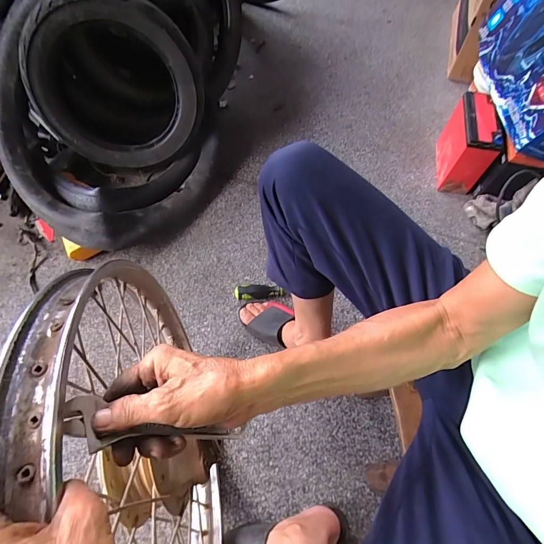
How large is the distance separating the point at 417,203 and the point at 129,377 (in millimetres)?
884

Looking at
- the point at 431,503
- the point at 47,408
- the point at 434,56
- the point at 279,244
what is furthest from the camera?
the point at 434,56

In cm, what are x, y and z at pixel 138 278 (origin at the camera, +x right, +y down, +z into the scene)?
(-19.6, 1.0, 49.4)

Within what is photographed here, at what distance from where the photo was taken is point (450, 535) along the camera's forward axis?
29.9 centimetres

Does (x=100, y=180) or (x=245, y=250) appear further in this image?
(x=100, y=180)

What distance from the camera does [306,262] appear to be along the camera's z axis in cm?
47.1

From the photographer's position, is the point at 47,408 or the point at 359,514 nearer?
the point at 47,408

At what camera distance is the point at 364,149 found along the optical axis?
40.52 inches

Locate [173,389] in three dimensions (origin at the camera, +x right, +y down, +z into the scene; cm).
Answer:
(-6.9, 8.3, 23.7)

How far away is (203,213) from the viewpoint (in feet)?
2.912

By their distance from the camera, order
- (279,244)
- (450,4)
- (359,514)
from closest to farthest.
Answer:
1. (279,244)
2. (359,514)
3. (450,4)

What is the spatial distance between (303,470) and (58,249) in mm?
745

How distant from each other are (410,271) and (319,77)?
102.9 centimetres

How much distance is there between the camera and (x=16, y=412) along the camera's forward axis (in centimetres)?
24.0

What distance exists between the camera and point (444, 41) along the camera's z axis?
1.333 metres

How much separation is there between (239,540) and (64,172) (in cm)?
89.6

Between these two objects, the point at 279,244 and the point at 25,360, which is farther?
the point at 279,244

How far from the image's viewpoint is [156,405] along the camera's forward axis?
231mm

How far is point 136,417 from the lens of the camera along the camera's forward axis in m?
0.239

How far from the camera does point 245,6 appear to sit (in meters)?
1.349

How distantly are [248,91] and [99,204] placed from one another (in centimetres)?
66.0

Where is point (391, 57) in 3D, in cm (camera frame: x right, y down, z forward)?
(46.2, -82.8, 130.2)

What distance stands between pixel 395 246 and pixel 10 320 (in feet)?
2.737
